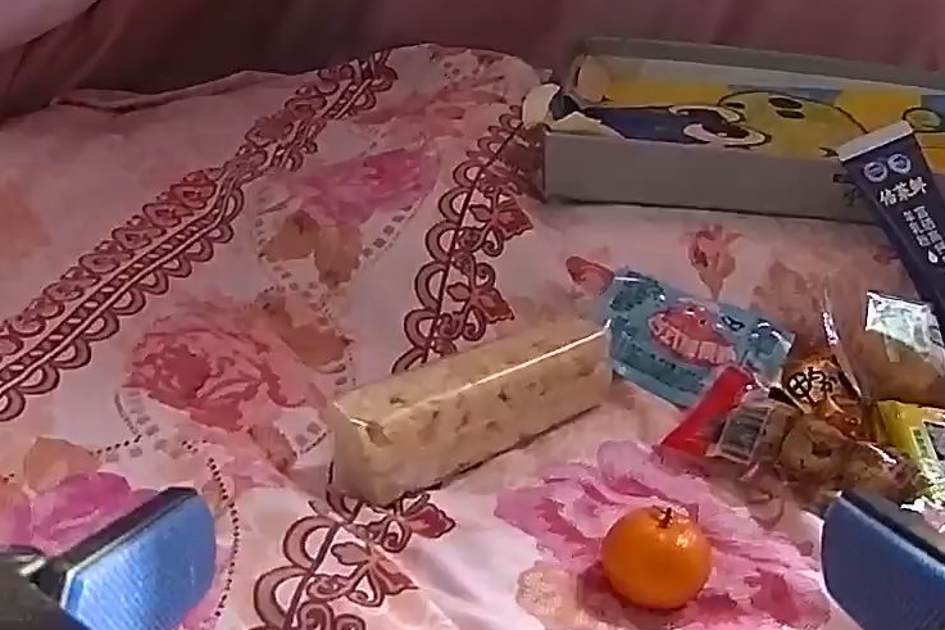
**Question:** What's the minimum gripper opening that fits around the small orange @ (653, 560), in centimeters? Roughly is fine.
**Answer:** 4 cm

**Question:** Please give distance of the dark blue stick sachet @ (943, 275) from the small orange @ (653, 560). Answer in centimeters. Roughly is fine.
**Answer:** 23 cm

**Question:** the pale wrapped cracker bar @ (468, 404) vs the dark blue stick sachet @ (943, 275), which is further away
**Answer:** the dark blue stick sachet

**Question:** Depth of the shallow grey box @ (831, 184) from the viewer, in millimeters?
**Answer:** 479 mm

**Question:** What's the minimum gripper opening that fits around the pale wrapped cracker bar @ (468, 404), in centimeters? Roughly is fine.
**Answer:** 4 cm

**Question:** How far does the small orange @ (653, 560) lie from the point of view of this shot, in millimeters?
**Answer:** 298 mm

